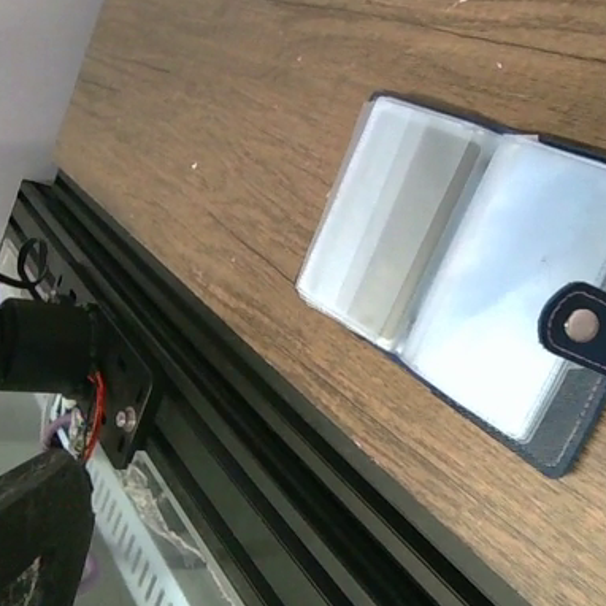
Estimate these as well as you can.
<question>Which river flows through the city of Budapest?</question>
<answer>The Danube flows through Budapest.</answer>
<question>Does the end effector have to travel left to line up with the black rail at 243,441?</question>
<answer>yes</answer>
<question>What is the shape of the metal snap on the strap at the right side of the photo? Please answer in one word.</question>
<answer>Round</answer>
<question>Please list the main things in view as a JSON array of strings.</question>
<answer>["open card holder with clear sleeves", "wood-grain surface", "black metal rails", "black cylindrical part", "red wires", "black cable"]</answer>
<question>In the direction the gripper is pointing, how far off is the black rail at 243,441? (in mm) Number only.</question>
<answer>181</answer>
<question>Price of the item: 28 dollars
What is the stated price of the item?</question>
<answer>28 dollars</answer>
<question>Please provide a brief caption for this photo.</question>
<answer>Open card holder on a wooden surface</answer>
